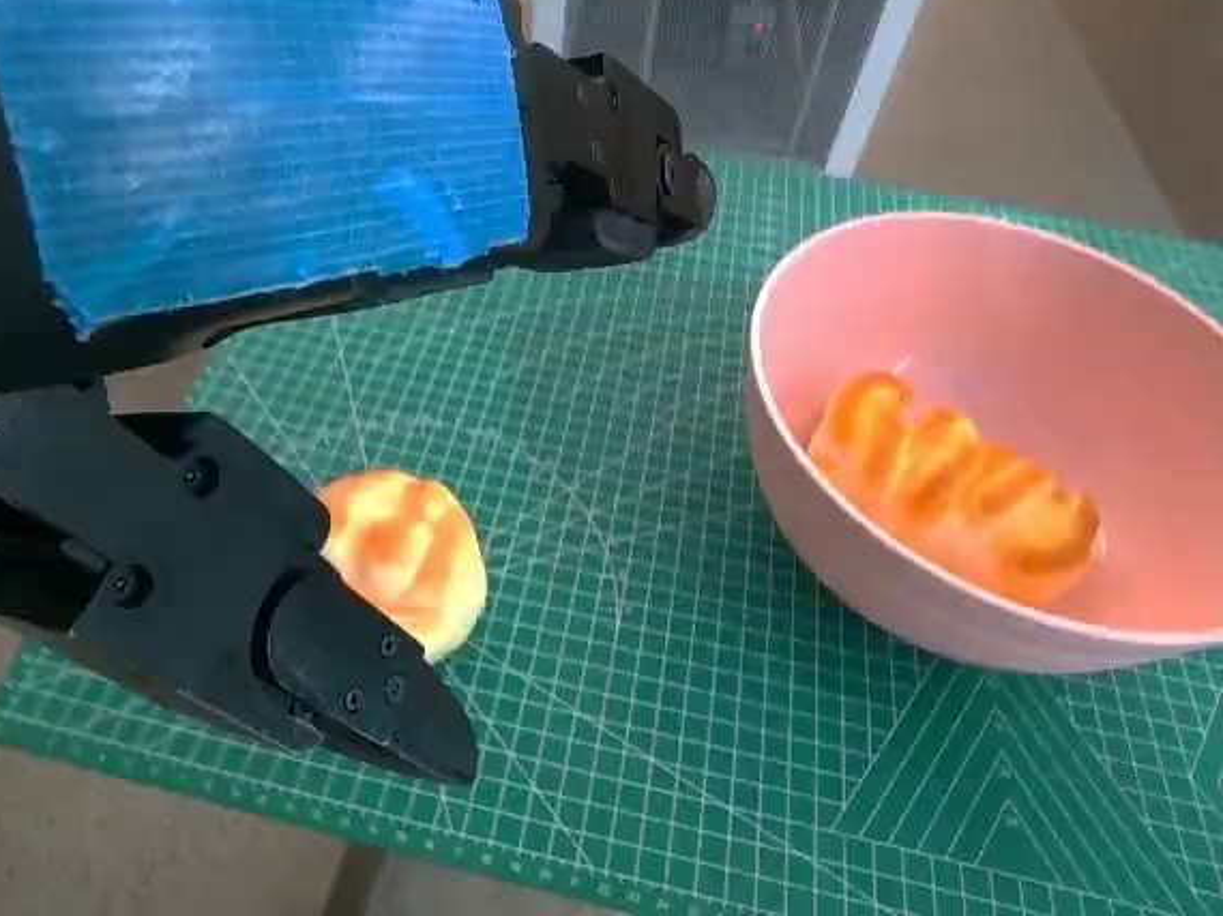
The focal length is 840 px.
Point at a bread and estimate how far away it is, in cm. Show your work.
Pixel: (404, 541)
Edges: (339, 479), (477, 617)
Size in pixels = sqrt((477 - 339)^2 + (617 - 479)^2) = 195 px
True size ≈ 7.1 cm
Depth = focal length * true size / size in pixels = 840 * 7.1 / 195 = 30.6 cm
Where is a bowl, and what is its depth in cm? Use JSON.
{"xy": [1078, 363], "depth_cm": 34.8}
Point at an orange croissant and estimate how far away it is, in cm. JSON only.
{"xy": [968, 503], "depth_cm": 29.3}
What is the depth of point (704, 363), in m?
0.416
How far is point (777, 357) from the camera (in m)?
0.330
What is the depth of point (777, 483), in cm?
28.2
